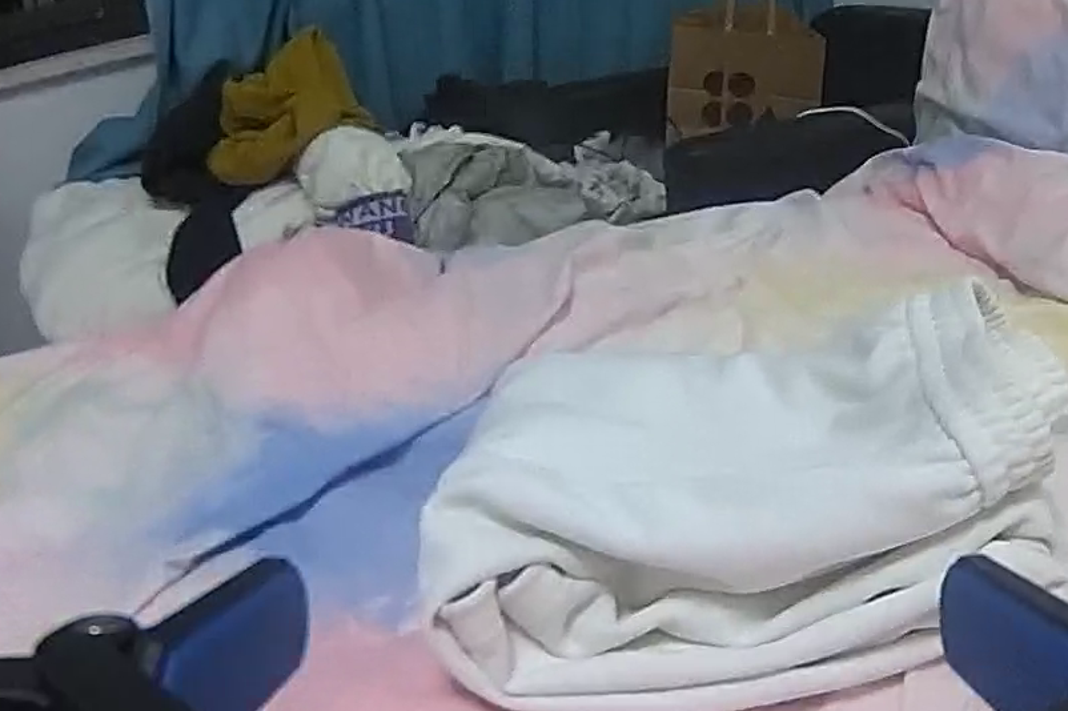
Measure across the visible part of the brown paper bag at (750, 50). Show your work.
Real span: about 28.4 cm
Edge pixels: (670, 68), (820, 36)
Span in the image = sqrt((820 - 670)^2 + (68 - 36)^2) = 153 px
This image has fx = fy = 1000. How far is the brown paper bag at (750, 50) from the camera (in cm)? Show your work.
Distance = focal length * real span / span in the image = 1000 * 28.4 / 153 = 185.6 cm
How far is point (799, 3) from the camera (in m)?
2.128
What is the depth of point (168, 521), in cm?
54.8
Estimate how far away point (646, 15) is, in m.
1.960
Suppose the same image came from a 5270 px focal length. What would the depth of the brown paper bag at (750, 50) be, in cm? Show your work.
Distance = focal length * real span / span in the image = 5270 * 28.4 / 153 = 978.2 cm
